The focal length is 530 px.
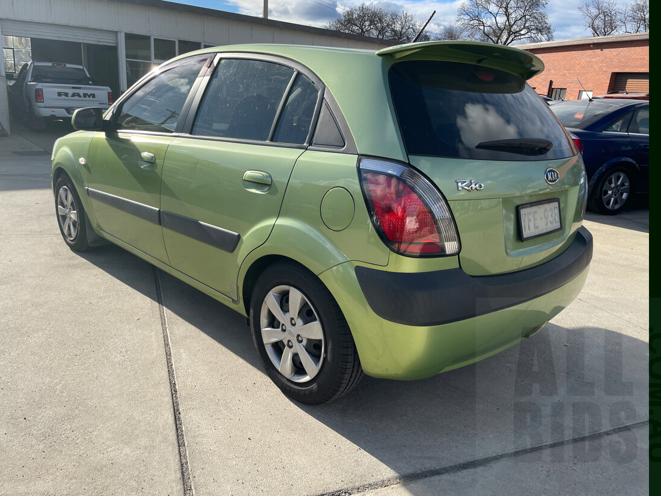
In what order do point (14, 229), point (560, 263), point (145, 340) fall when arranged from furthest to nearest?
point (14, 229)
point (145, 340)
point (560, 263)

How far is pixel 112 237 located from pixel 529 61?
10.1 ft

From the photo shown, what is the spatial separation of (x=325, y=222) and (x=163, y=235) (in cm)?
146

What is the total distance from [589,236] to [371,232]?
5.22ft

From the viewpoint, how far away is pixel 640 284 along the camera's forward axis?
4.65 meters

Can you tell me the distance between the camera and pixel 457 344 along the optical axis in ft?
7.28

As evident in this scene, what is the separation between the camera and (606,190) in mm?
7499

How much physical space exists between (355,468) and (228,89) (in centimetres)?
209

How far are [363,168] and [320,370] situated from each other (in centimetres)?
94

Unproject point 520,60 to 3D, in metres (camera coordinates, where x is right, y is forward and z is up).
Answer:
(0.94, 2.67, 0.93)

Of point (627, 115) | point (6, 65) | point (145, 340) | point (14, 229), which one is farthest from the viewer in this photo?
point (6, 65)

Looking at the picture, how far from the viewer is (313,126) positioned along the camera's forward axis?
246cm

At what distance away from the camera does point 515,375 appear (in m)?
3.02

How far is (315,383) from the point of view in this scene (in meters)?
2.48

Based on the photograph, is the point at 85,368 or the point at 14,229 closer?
the point at 85,368

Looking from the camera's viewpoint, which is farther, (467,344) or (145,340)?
(145,340)

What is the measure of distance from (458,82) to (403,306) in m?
1.09

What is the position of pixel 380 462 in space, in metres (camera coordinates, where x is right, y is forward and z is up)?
(0.21, 2.27, -0.91)

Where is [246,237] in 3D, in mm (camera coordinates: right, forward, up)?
(-416, 2636, 53)

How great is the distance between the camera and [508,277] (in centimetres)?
236

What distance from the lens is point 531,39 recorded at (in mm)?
49937

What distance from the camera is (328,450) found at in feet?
7.63
